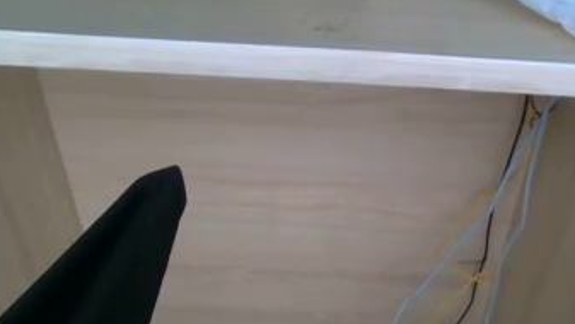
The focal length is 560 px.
Give me the range from the camera to the spot at pixel <145, 203>.
Options: 11.5 centimetres | 17.2 centimetres
11.5 centimetres
Find out if the spot at pixel <331, 150> is farther than 40 centimetres from the camera
Options: No | Yes
Yes
What distance separates the spot at pixel <483, 81> from the camera?
Options: 63.3 centimetres | 30.0 centimetres | 14.2 centimetres | 6.7 centimetres
30.0 centimetres
Which would the camera see as farther away: the spot at pixel <548, 72> or the spot at pixel <557, 280>?
Options: the spot at pixel <557, 280> | the spot at pixel <548, 72>
the spot at pixel <557, 280>
